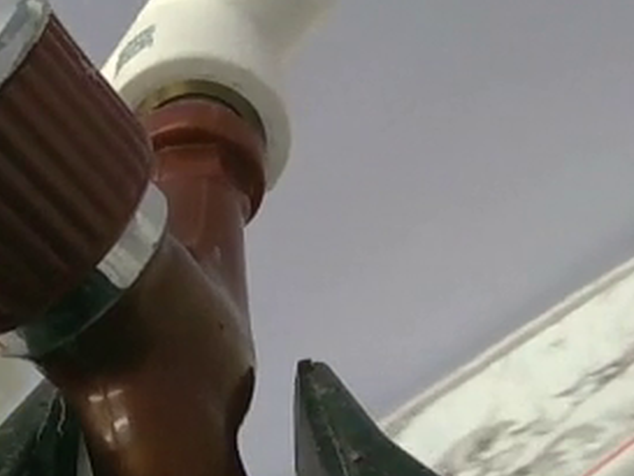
Give an estimate of the distance between point (x=542, y=430) and point (x=56, y=349).
[1] 589 millimetres [2] 350 millimetres
Answer:
[1] 589 millimetres
Which object has the greater depth, point (x=391, y=138) or point (x=56, y=349)?
[1] point (x=391, y=138) [2] point (x=56, y=349)
Answer:
[1] point (x=391, y=138)
Which is at less depth: point (x=423, y=395) or point (x=542, y=430)?
[1] point (x=542, y=430) [2] point (x=423, y=395)
Answer:
[1] point (x=542, y=430)
How far would I have to move to get from point (x=235, y=214) to point (x=423, y=395) in a straight line?
[1] 1178 millimetres [2] 677 millimetres
Answer:
[2] 677 millimetres
